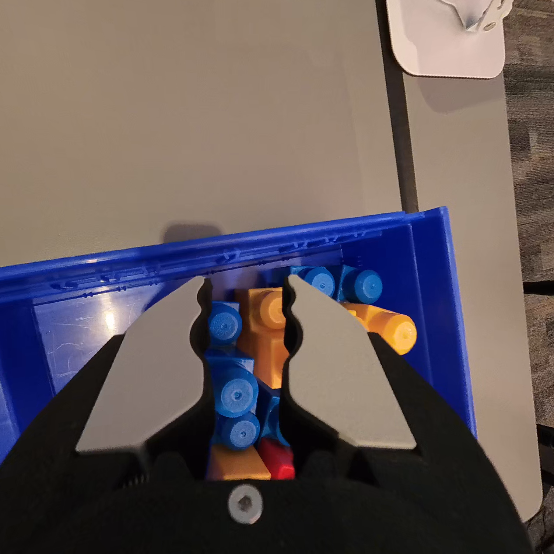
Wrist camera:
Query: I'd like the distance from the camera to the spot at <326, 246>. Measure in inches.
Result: 10.7 inches
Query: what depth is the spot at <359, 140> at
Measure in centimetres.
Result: 31.2 centimetres
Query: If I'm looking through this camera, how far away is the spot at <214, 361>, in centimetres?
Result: 16.9 centimetres
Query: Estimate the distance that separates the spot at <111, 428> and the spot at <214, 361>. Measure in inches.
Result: 4.3 inches
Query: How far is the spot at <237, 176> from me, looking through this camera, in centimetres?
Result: 25.9 centimetres
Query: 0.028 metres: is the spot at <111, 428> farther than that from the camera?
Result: Yes
